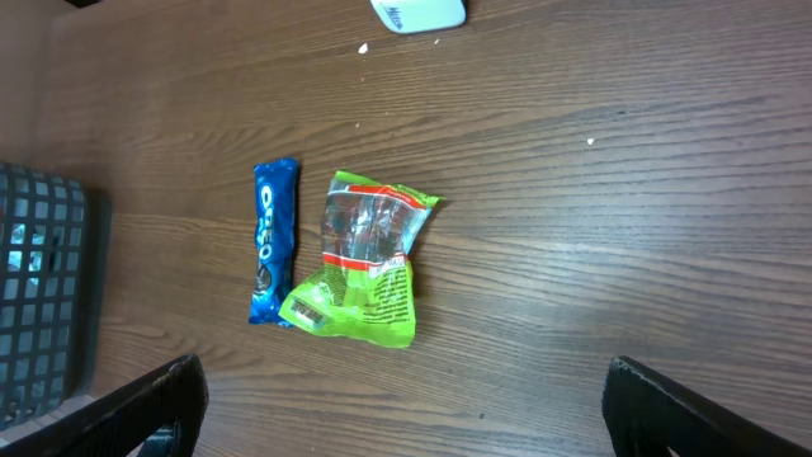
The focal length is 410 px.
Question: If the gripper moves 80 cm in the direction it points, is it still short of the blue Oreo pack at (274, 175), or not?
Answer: nope

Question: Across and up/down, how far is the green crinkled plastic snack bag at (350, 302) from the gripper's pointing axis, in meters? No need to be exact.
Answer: 0.05 m left, 0.16 m down

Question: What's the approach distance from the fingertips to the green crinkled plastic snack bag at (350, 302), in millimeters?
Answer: 255 mm

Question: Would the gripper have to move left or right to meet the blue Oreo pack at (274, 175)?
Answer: left

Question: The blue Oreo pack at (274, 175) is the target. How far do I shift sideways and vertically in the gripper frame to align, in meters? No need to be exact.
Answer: 0.15 m left, 0.07 m down

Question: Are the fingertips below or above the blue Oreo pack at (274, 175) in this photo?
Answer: below

